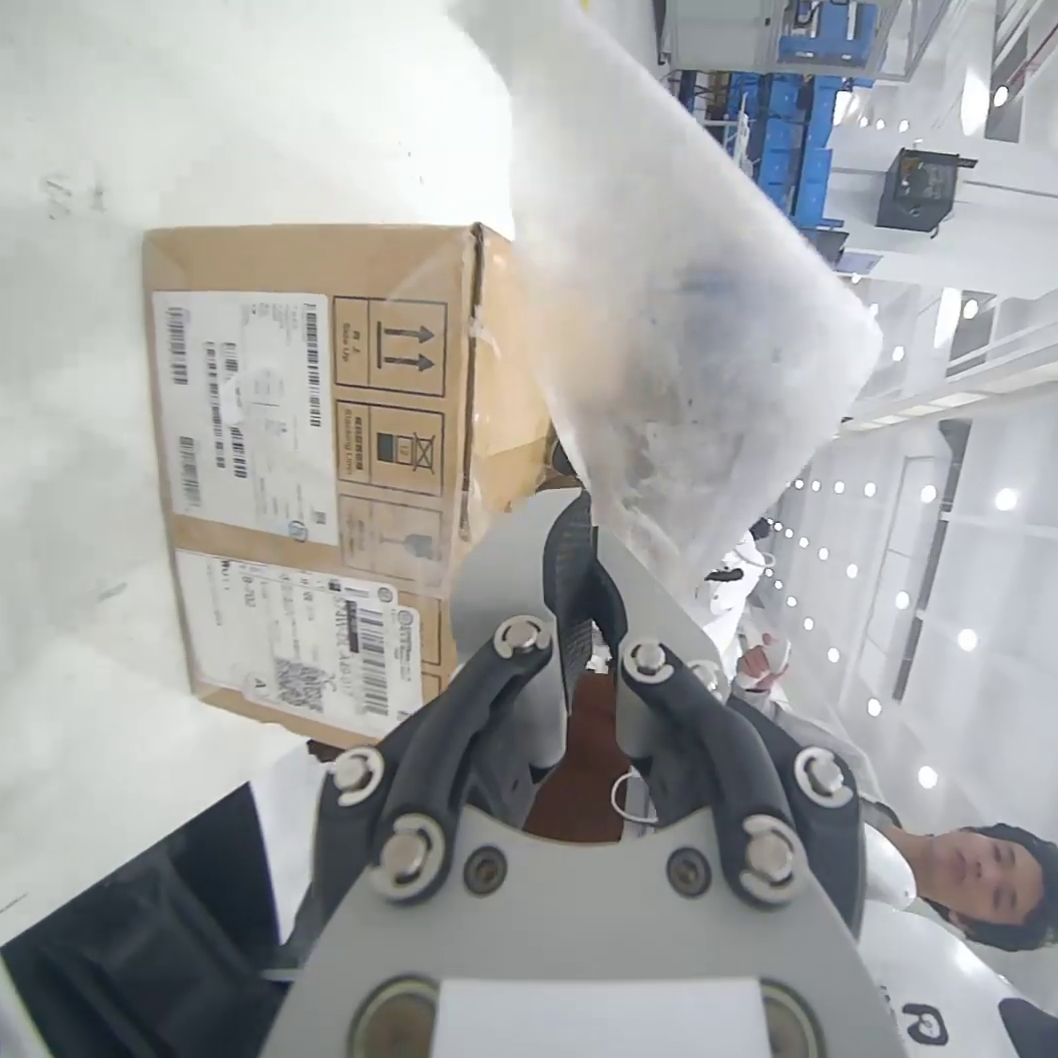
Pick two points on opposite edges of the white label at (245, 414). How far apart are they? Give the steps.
Real size ≈ 10.0 cm
Endpoints: (240, 292), (250, 528)
Apparent size = √((250 − 240)² + (528 − 292)²) = 236 px
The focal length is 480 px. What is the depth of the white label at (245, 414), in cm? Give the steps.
Distance from the camera = focal length × real size / apparent size = 480 × 10.0 / 236 = 20.3 cm
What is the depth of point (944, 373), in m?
5.883
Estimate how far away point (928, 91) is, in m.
4.607
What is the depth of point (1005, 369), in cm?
533.6
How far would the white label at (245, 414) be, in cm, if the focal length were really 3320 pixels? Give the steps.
Distance from the camera = focal length × real size / apparent size = 3320 × 10.0 / 236 = 140.7 cm
